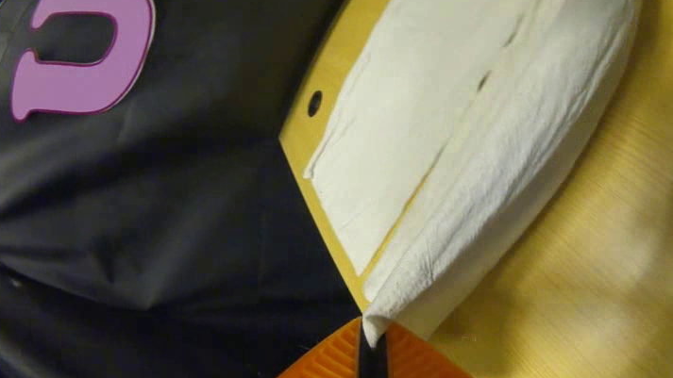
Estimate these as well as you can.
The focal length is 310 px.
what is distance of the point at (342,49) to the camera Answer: 50.0 cm
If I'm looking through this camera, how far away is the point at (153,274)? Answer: 57.6 cm
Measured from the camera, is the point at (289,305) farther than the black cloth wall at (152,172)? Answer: yes
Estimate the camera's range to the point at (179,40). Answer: 43.6 cm
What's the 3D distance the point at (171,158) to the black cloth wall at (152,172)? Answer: 5.2 cm
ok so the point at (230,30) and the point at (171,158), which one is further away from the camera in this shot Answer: the point at (171,158)
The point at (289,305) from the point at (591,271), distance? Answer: 74.0 cm
